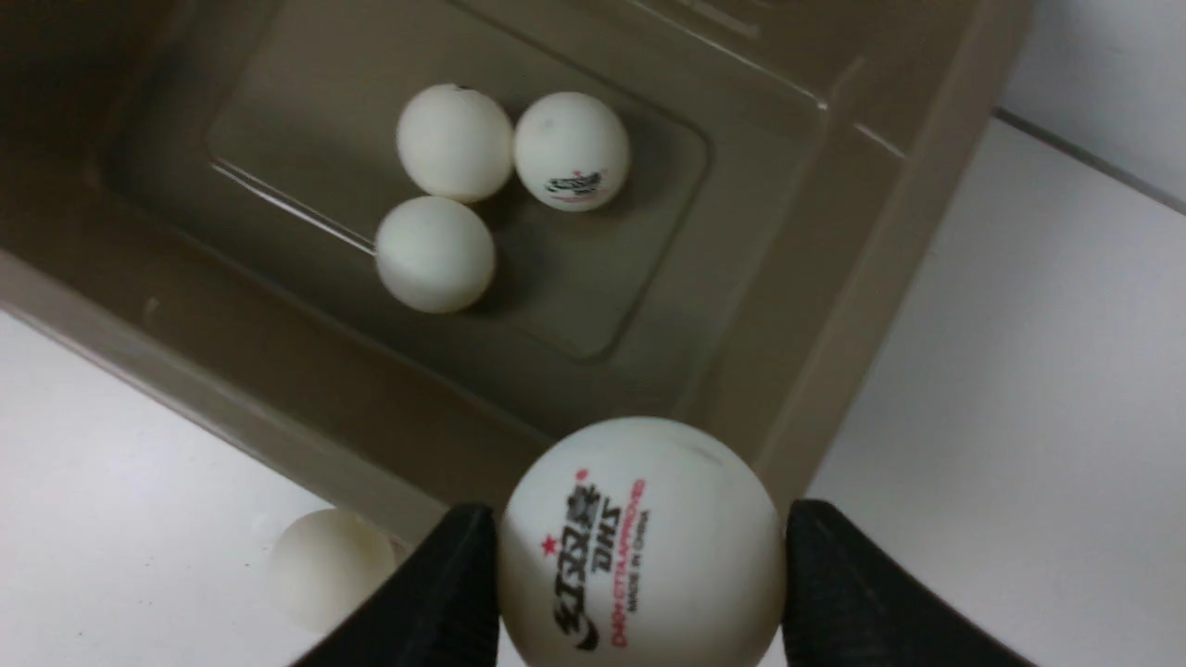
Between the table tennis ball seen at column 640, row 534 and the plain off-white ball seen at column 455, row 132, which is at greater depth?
plain off-white ball

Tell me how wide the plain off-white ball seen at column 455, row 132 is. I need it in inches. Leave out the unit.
1.5

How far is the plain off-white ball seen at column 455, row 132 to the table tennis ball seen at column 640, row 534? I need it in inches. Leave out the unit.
8.0

